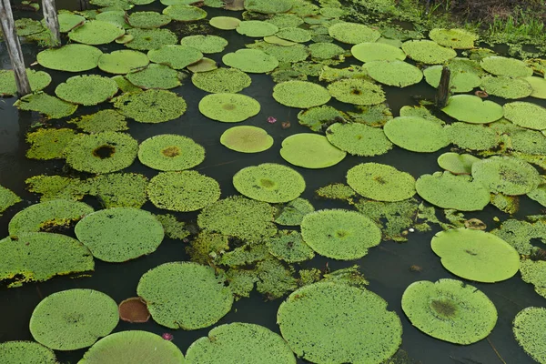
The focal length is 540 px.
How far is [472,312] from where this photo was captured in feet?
9.97

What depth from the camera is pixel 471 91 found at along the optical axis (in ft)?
17.0

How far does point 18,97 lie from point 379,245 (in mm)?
3236

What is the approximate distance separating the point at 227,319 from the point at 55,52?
3.54 meters

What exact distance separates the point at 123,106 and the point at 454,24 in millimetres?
4206

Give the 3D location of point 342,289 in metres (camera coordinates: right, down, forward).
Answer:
(0.40, 0.62, 3.10)

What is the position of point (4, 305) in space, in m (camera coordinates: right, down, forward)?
(-1.45, 0.67, 2.90)

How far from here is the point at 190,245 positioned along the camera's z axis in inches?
131

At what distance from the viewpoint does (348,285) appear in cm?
316

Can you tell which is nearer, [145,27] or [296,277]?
[296,277]

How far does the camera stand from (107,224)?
338 cm

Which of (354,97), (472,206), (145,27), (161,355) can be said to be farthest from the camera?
(145,27)

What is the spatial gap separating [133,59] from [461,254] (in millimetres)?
3521

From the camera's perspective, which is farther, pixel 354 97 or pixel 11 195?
pixel 354 97

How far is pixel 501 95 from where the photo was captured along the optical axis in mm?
5129

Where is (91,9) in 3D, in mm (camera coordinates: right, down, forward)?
(-2074, -1970, 6141)

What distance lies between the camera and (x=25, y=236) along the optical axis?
3.23 metres

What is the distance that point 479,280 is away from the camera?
3.23 meters

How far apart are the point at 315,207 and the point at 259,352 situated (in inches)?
49.5

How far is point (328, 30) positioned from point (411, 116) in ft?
6.46

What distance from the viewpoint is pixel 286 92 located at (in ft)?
16.2

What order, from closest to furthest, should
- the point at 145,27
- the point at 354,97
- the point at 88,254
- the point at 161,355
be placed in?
1. the point at 161,355
2. the point at 88,254
3. the point at 354,97
4. the point at 145,27

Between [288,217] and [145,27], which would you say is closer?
[288,217]
